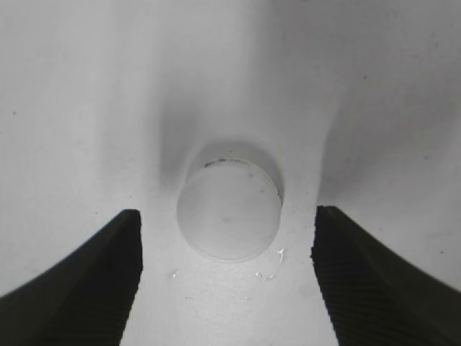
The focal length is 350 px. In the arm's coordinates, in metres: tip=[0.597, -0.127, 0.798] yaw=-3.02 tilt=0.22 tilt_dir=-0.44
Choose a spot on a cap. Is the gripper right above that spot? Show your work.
Cap: at (229, 210)
Going straight down, the gripper lands at: (238, 204)
Offset right in the picture ≈ -0.004 m
Offset up in the picture ≈ -0.002 m
Picture right, in the arm's axes = (cos(yaw), sin(yaw)) = (cos(-3.02), sin(-3.02)) = (-0.993, -0.121)
Picture up, in the arm's axes = (-sin(yaw), cos(yaw)) = (0.121, -0.993)
Move = offset right × picture right + offset up × picture up = -0.004 × (-0.993, -0.121) + (-0.002) × (0.121, -0.993) = (0.004, 0.002) m
Target = tip + move = (0.597, -0.127) + (0.004, 0.002) = (0.601, -0.125) m
Length of the move = √(0.004² + 0.002²) = 0.004 m
Lined up (within 0.02 m)? 0.004 < 0.02, so yes
